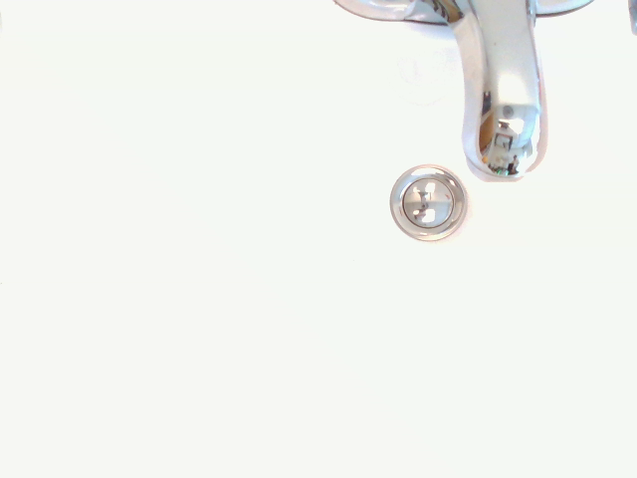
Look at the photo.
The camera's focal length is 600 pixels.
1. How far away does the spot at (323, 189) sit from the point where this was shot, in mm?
Roughly 477 mm.
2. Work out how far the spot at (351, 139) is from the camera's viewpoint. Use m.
0.478 m from the camera.
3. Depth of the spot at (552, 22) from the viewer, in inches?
Somewhere near 18.5 in.
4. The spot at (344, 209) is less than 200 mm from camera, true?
No.
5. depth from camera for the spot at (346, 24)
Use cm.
That's 48.4 cm.
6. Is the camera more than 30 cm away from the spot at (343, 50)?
Yes.
